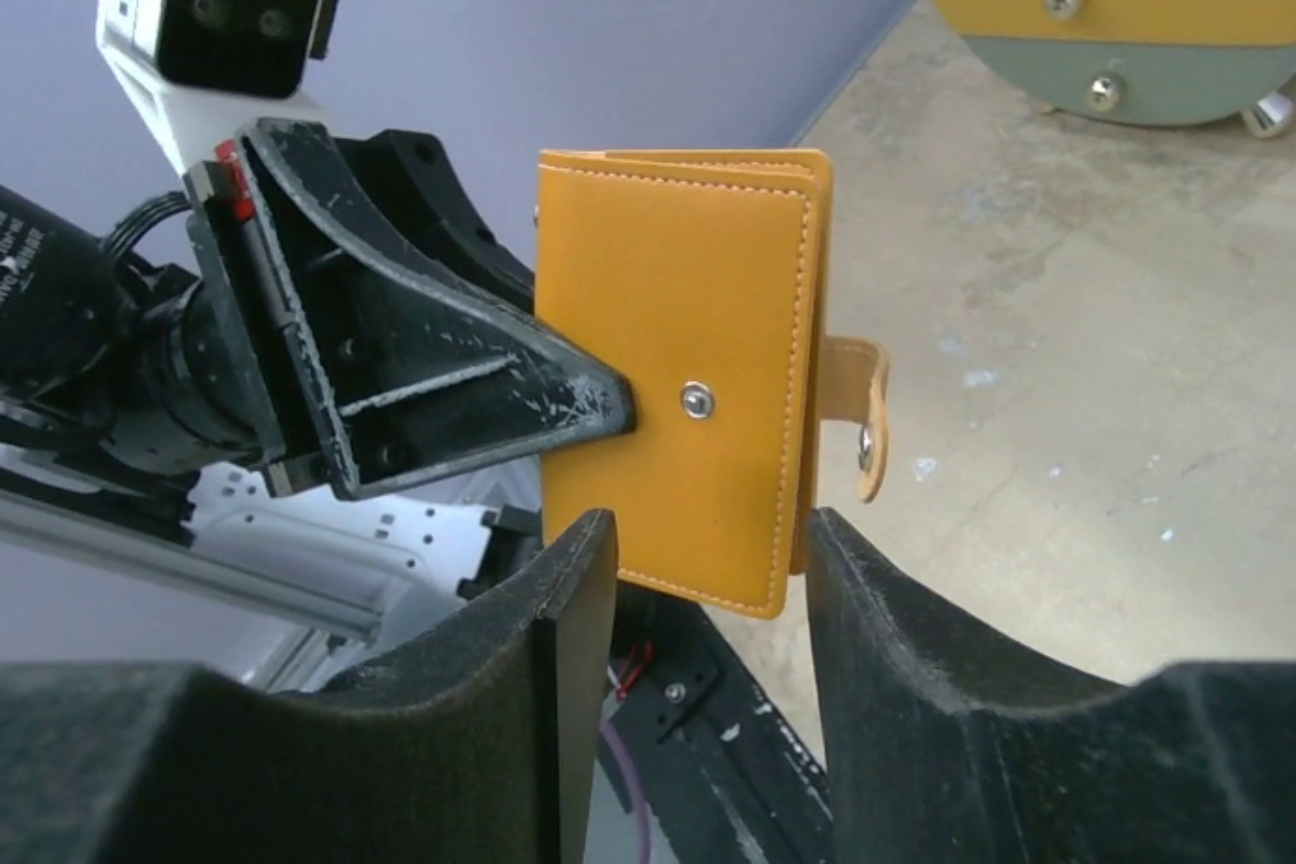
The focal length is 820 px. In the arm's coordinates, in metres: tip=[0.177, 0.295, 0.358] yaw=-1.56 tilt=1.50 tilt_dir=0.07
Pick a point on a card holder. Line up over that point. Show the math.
Card holder: at (683, 234)
Going straight down, the gripper lands at: (1150, 794)
Error right in the image ≈ 0.002 m
Error up in the image ≈ 0.064 m
Image right, in the arm's axes = (cos(yaw), sin(yaw)) = (cos(-1.56), sin(-1.56)) = (0.011, -1.000)
Image up, in the arm's axes = (-sin(yaw), cos(yaw)) = (1.000, 0.011)
Move = error right × image right + error up × image up = 0.002 × (0.011, -1.000) + 0.064 × (1.000, 0.011) = (0.064, -0.001) m
Target = tip + move = (0.177, 0.295) + (0.064, -0.001) = (0.241, 0.294) m
Length of the move = √(0.064² + (-0.001)²) = 0.064 m
Lined up already (within 0.02 m)? 0.064 ≥ 0.02, so no
